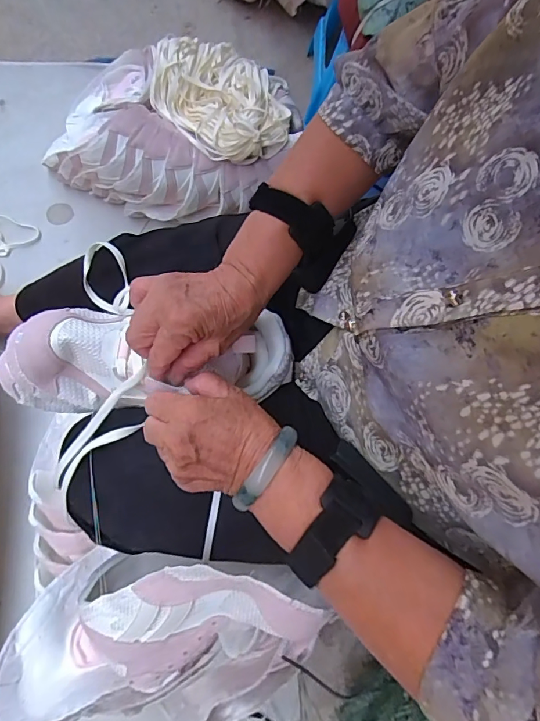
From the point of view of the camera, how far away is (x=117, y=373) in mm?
383

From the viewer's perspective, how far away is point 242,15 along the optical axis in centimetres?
94.1

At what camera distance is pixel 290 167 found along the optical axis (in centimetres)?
32.8

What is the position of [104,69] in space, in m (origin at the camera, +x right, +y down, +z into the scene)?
(-0.354, -0.620, 0.829)

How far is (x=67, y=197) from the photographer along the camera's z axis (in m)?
0.798

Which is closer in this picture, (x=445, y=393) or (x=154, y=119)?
(x=445, y=393)

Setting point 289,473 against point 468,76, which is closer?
point 468,76

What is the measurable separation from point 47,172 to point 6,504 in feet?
2.011

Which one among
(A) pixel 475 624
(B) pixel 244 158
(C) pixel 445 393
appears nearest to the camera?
(C) pixel 445 393

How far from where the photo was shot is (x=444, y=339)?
9.57 inches

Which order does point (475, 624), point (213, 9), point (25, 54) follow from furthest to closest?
point (213, 9)
point (25, 54)
point (475, 624)

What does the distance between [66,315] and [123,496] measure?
0.164 meters

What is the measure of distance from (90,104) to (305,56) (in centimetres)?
51.5

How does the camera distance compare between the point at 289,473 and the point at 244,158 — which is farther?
the point at 244,158

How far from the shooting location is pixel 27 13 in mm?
896

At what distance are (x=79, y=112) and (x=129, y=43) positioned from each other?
0.828ft

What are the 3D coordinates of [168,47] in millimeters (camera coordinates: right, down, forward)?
(-186, -570, 708)

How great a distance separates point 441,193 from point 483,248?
44 millimetres

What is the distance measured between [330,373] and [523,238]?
189 mm

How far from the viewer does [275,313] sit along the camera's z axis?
428 mm

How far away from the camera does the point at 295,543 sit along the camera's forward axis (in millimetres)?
302

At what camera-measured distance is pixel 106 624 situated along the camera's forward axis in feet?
1.226

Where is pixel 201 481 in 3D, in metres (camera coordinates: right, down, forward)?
(-0.050, 0.082, 0.329)
